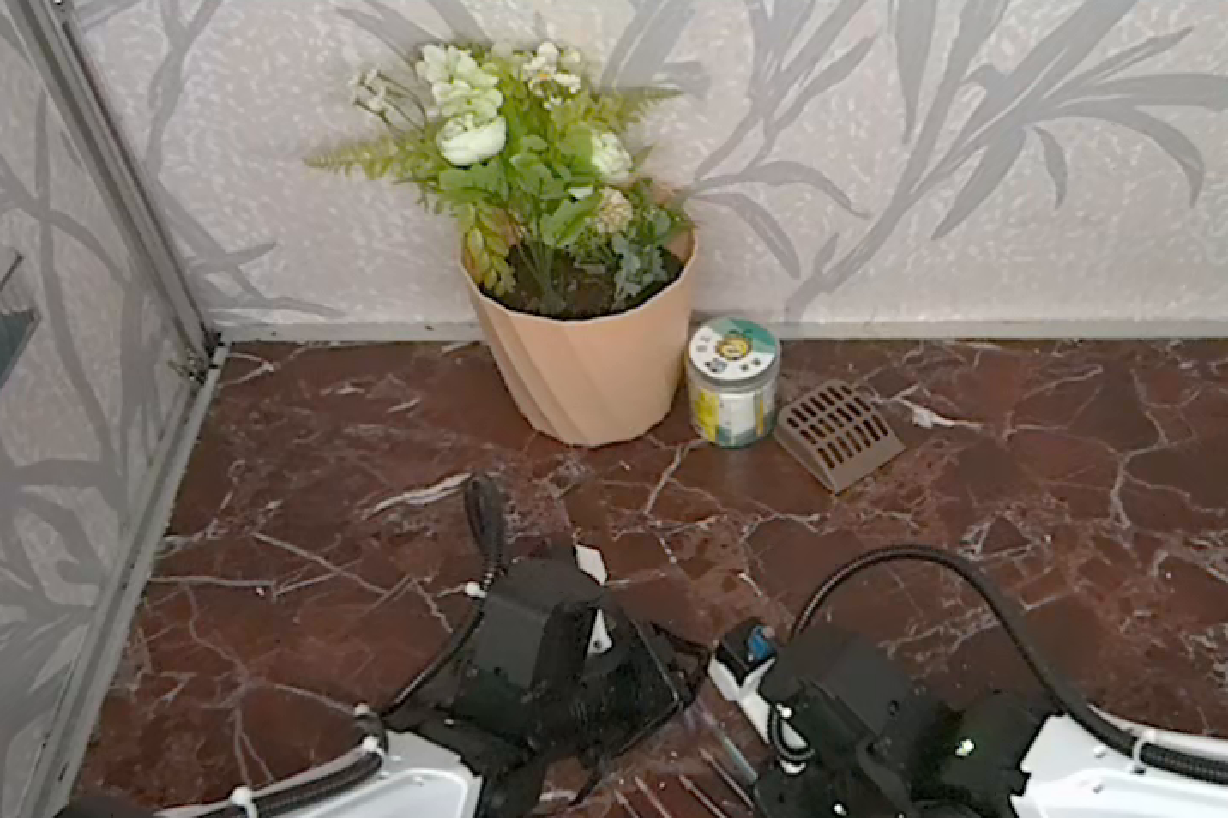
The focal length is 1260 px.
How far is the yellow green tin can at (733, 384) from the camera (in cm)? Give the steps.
Opposite edges: (733, 319), (733, 448)
Real size ~ 11.5 cm
Size in the image = 448 - 319 = 129 px
Depth = focal length * real size / size in the image = 1260 * 11.5 / 129 = 112.3 cm
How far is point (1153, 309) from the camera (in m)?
1.268
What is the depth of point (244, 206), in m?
1.157
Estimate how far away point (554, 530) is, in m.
1.089
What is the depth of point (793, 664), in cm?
68.8
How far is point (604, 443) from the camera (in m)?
1.139
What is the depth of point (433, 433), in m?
1.159
